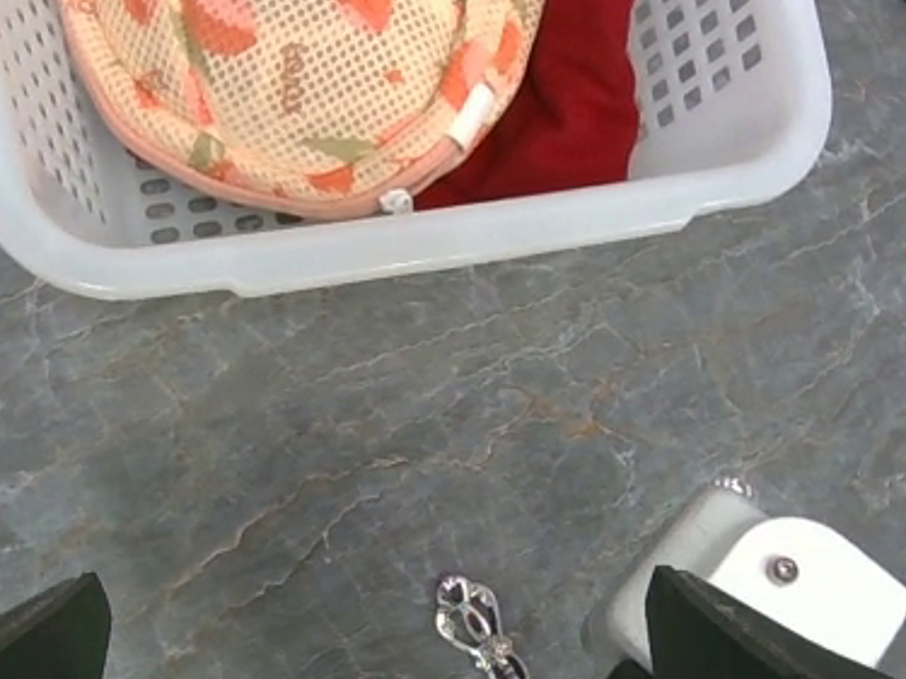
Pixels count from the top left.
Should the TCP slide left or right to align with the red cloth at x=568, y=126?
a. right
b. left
a.
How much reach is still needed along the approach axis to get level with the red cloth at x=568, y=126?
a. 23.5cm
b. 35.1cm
a.
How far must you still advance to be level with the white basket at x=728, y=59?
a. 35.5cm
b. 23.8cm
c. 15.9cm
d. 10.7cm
b.
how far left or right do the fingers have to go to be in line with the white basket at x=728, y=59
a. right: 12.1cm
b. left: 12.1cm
a.
